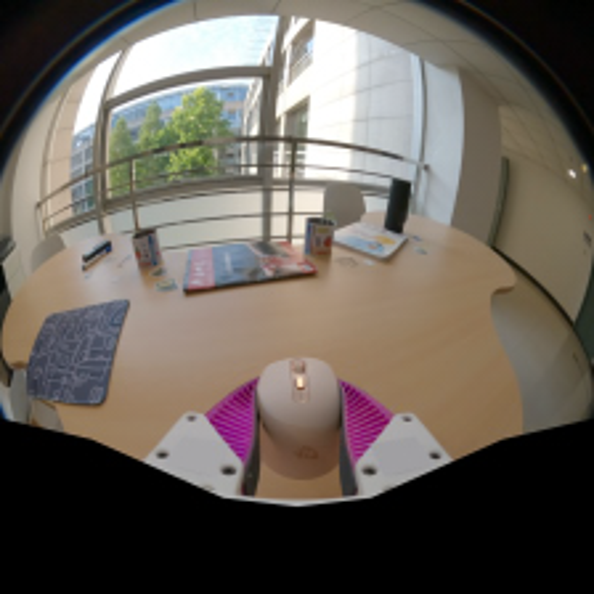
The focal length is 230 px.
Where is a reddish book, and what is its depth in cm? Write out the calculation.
Pixel: (226, 263)
Opposite edges: (186, 270), (299, 255)
Span in pixels = √((299 − 186)² + (270 − 255)²) = 114 px
Physical span ≈ 26.6 cm
Distance = focal length × physical span ÷ span in pixels = 230 × 26.6 ÷ 114 = 53.7 cm
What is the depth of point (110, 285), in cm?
42.1
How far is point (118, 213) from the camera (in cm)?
144.4
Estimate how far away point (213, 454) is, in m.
0.069
